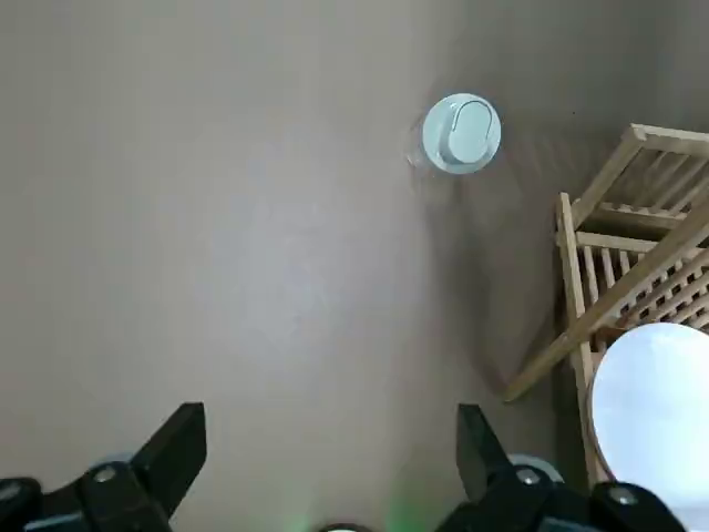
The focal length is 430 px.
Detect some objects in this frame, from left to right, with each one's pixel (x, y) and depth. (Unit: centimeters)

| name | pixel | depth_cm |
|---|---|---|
| clear bottle | [461, 134] | 30.8 |
| wooden dish rack | [633, 254] | 52.2 |
| white plate | [649, 391] | 41.7 |

